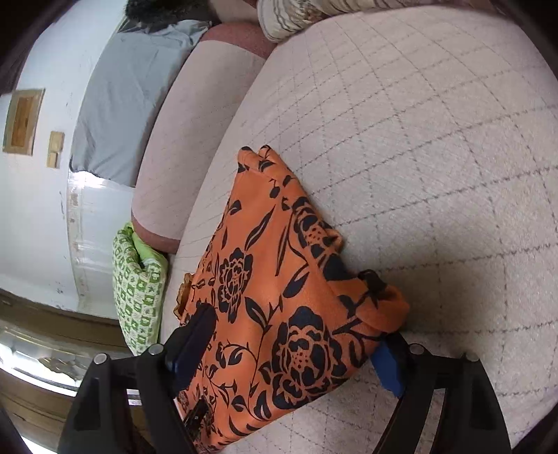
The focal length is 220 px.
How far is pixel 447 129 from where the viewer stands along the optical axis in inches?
3.01

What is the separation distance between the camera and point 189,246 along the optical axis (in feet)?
1.637

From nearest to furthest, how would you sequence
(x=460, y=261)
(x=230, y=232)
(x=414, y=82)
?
(x=460, y=261), (x=414, y=82), (x=230, y=232)

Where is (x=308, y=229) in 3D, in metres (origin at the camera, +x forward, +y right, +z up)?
(0.133, 0.016, 0.010)

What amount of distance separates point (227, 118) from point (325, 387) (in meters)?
0.571

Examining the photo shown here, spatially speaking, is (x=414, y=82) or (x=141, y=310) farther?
(x=141, y=310)

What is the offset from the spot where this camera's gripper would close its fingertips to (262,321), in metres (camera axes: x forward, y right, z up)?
(0.014, -0.015, -0.016)

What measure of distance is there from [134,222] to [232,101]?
52.9cm

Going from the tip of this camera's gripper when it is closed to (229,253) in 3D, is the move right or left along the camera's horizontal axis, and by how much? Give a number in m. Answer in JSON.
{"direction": "left", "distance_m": 0.053}

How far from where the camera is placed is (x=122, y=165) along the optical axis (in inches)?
21.96

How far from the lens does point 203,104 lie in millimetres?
436

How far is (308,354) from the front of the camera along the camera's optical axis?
0.105 meters

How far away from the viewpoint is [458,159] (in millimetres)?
73

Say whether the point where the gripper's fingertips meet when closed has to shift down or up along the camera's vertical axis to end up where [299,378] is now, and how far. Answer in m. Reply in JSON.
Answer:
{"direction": "down", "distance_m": 0.038}

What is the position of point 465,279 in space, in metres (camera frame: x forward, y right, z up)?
(0.067, 0.079, -0.014)

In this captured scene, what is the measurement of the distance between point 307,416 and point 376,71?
0.270 metres

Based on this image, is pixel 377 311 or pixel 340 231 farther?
pixel 340 231

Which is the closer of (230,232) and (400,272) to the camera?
(400,272)

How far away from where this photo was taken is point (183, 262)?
52.1cm

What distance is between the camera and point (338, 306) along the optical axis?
0.098 m

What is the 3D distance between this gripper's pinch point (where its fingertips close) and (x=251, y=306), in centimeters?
3.8

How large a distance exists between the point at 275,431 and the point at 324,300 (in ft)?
0.461

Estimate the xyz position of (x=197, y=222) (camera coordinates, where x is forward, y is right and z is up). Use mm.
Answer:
(468, -195, 54)

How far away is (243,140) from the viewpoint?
344mm

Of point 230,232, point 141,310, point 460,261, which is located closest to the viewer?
point 460,261

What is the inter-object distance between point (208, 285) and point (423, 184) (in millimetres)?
234

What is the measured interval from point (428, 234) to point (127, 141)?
800 millimetres
